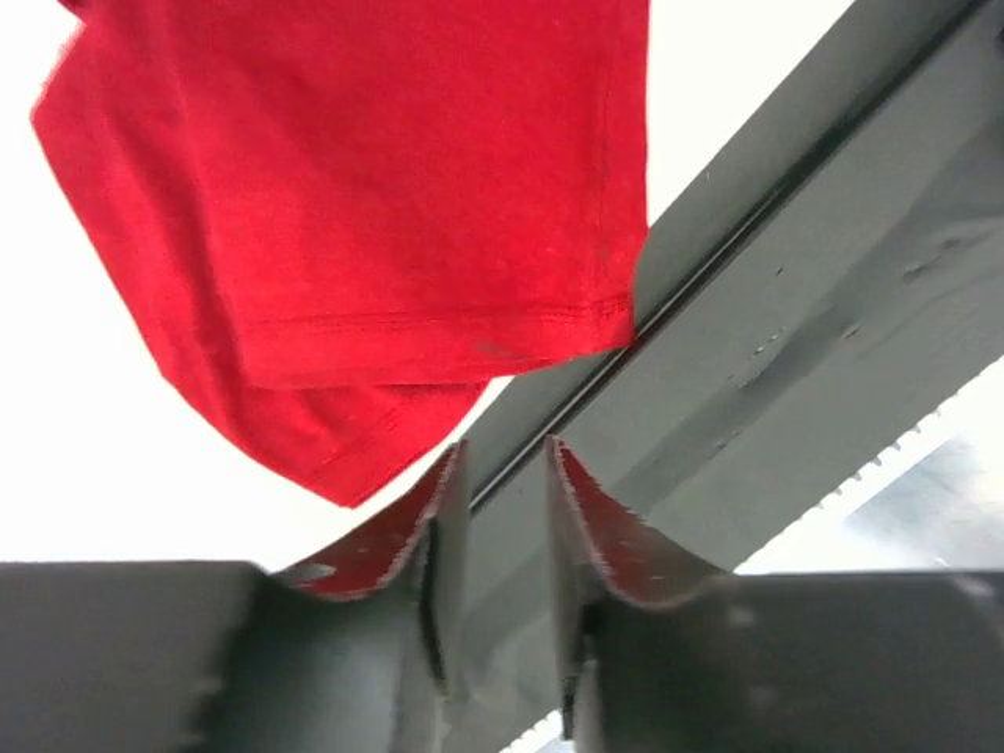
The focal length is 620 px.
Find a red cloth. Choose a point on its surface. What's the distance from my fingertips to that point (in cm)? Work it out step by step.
Where the fingertips would meet: pixel (504, 456), depth ≈ 14.9 cm
Red cloth: pixel (356, 210), depth ≈ 25.6 cm
Ahead = object depth - fingertip depth = 25.6 - 14.9 = 10.7 cm
Right of the fingertips ≈ -6.3 cm
Down from the fingertips ≈ -8.9 cm
Distance = √(ahead² + right² + down²) = √(10.7² + (-6.3)² + (-8.9)²) = 15.3 cm
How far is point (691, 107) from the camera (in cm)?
24.3
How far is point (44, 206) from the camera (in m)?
0.288
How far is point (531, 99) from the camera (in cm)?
24.3
